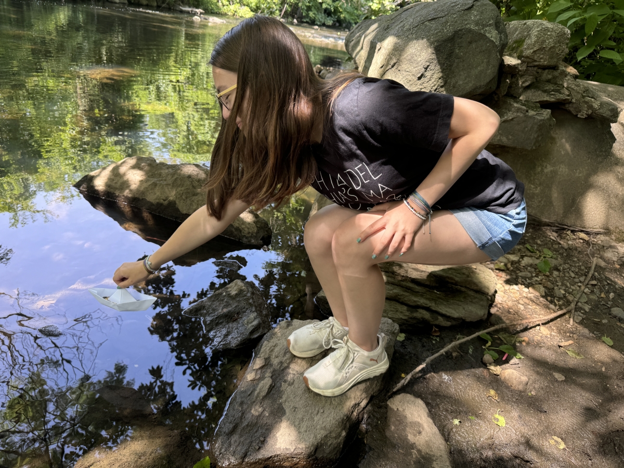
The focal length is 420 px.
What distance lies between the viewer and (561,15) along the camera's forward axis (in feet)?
11.7

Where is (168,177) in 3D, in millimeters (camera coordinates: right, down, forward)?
(-1124, -447, 3307)

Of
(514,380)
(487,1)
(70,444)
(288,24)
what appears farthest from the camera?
(288,24)

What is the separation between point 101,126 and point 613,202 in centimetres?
482

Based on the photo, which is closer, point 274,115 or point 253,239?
point 274,115

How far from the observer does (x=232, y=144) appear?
4.83 ft

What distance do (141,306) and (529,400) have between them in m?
1.72

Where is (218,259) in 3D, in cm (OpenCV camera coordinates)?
(-63, 17, 287)

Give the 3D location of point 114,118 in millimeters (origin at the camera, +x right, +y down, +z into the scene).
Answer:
(-2286, -1331, 4871)

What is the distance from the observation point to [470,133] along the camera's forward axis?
53.8 inches

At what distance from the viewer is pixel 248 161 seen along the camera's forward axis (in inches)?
55.3

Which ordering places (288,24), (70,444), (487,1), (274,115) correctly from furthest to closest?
1. (288,24)
2. (487,1)
3. (70,444)
4. (274,115)

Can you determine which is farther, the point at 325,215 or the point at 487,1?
the point at 487,1

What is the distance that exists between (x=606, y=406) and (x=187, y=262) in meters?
2.36

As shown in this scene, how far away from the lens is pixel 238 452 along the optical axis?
5.08ft

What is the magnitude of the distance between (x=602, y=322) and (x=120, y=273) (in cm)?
250

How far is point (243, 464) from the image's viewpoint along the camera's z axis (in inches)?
60.5

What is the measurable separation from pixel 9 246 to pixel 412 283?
2402 millimetres

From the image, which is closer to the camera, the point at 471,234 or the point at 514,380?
the point at 471,234

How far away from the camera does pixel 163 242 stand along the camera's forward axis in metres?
2.94

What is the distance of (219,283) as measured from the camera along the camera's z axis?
103 inches

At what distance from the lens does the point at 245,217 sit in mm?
3129

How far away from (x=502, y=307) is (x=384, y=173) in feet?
4.81
